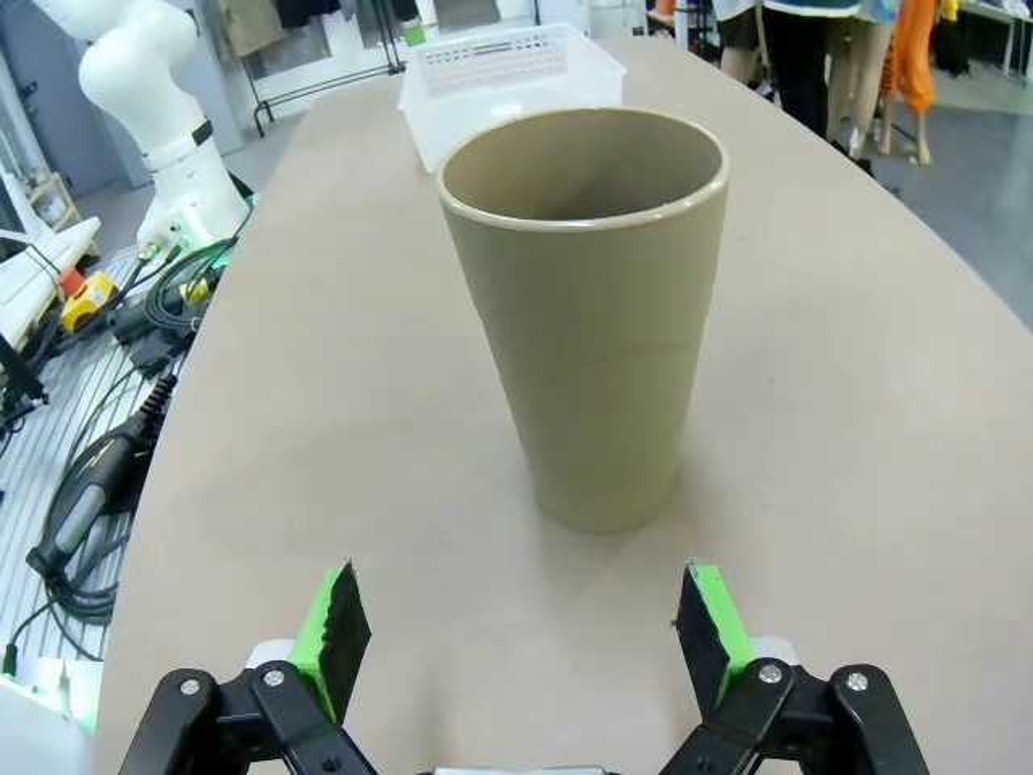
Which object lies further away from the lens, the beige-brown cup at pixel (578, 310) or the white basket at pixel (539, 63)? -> the white basket
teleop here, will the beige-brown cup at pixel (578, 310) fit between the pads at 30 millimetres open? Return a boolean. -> false
